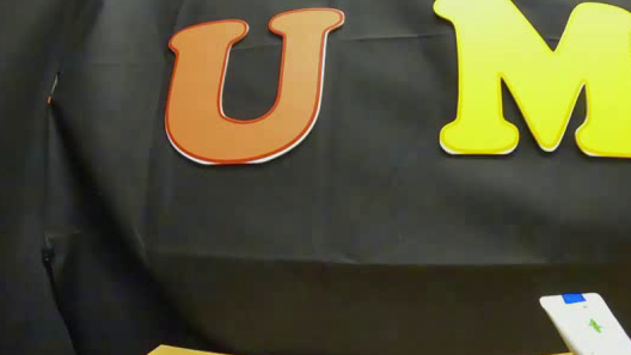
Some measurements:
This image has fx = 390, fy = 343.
the spot at pixel (558, 187) depth (from camera) - 16 in
the spot at pixel (87, 86) depth (from camera) - 21 in
the spot at pixel (467, 161) depth (from camera) - 18 in
the spot at pixel (516, 55) depth (from camera) - 18 in
the spot at pixel (629, 323) depth (from camera) - 15 in
the spot at pixel (255, 4) depth (from camera) - 22 in
